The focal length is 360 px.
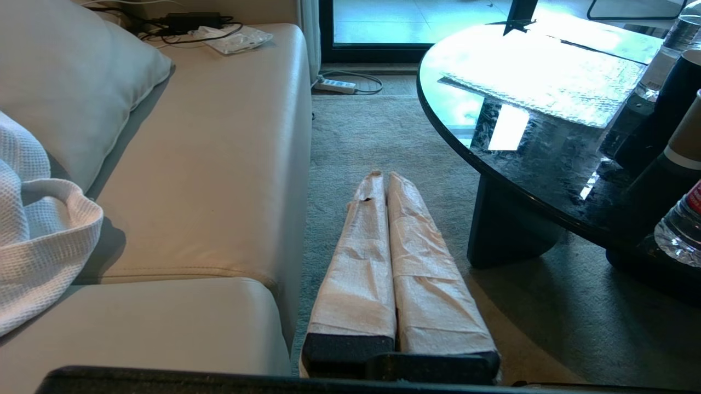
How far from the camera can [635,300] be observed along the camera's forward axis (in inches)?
33.02

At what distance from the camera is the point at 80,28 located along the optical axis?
0.512 meters

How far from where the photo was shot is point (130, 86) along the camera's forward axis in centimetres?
54.6

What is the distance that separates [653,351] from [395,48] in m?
1.565

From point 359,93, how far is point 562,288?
3.637ft

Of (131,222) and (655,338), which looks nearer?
(131,222)

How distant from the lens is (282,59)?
766 mm

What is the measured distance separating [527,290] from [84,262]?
0.872 metres

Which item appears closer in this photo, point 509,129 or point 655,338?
point 509,129

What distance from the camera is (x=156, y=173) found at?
486 mm

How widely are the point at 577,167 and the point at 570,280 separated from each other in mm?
496

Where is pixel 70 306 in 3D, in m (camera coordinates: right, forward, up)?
(-0.275, 0.351, -0.101)

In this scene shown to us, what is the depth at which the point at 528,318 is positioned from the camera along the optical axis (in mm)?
806

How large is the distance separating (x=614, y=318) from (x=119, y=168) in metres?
1.025

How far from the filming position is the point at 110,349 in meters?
0.318

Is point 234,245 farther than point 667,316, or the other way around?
point 667,316

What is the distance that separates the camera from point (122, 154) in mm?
508

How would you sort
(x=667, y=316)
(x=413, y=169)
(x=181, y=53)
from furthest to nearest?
(x=413, y=169) > (x=667, y=316) > (x=181, y=53)

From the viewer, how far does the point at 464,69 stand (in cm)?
73.4

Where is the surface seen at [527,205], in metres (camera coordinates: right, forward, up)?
(0.238, 0.471, -0.001)

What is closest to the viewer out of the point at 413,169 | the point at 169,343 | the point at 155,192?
the point at 169,343

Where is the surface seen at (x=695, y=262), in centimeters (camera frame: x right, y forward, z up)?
(37.1, 37.7, -6.2)

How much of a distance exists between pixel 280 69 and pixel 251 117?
0.191m
